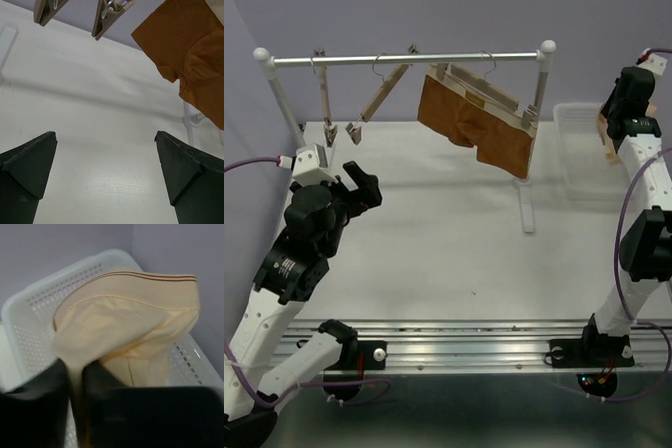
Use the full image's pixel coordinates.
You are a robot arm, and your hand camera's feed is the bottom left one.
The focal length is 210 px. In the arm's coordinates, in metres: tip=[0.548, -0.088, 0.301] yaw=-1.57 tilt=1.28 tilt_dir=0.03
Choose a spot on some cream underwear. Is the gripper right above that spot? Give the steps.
Cream underwear: at (126, 323)
Where the gripper would land: (78, 351)
Offset right in the image ~ 0.032 m
Offset up in the image ~ 0.004 m
Image right, in the arm's axes = (cos(yaw), sin(yaw)) = (cos(-1.57), sin(-1.57)) = (0.001, -1.000)
Image up, in the arm's axes = (-sin(yaw), cos(yaw)) = (1.000, 0.001)
Move = offset right * image right + offset up * image up = 0.032 * (0.001, -1.000) + 0.004 * (1.000, 0.001) = (0.004, -0.032) m
New position = tip + move = (0.548, -0.088) + (0.004, -0.032) = (0.552, -0.120) m
Distance to move = sqrt(0.004**2 + (-0.032)**2) = 0.032 m
Lined up (within 0.02 m)? 0.032 >= 0.02, so no
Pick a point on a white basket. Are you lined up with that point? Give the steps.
White basket: at (30, 321)
Where the gripper would land: (78, 351)
Offset right in the image ~ -0.124 m
Offset up in the image ~ 0.124 m
Image right, in the arm's axes = (cos(yaw), sin(yaw)) = (cos(-1.57), sin(-1.57)) = (0.001, -1.000)
Image up, in the arm's axes = (-sin(yaw), cos(yaw)) = (1.000, 0.001)
Move = offset right * image right + offset up * image up = -0.124 * (0.001, -1.000) + 0.124 * (1.000, 0.001) = (0.124, 0.124) m
New position = tip + move = (0.548, -0.088) + (0.124, 0.124) = (0.672, 0.036) m
Distance to move = sqrt(0.124**2 + 0.124**2) = 0.175 m
Lined up (within 0.02 m)? 0.175 >= 0.02, so no
